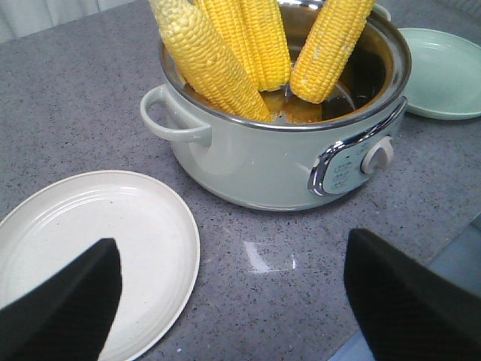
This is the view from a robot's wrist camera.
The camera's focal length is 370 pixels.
Operator: Tell me the sideways offset of the cream plate at <129, 207> relative to the end effector. Report lengths in centimetres. Use signs: + is right.
Robot: -10
Operator: From the end effector's own viewpoint, up or down to point at the corn at <340, 22>?
Robot: up
Operator: What's the depth of the cream plate at <129, 207> in this frame? Report lengths in centimetres.
Robot: 39
